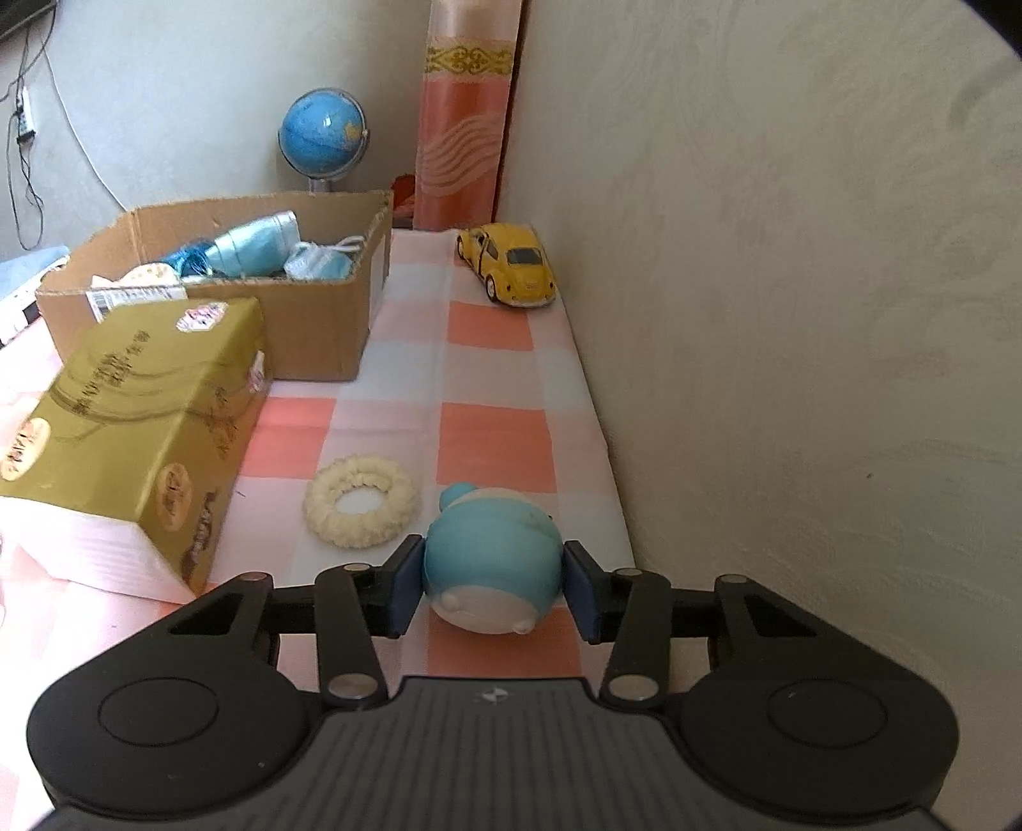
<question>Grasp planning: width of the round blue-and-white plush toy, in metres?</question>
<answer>About 0.04 m.</answer>
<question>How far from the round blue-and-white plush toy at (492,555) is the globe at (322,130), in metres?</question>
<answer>About 1.03 m.</answer>
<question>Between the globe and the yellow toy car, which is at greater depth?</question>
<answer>The globe.</answer>
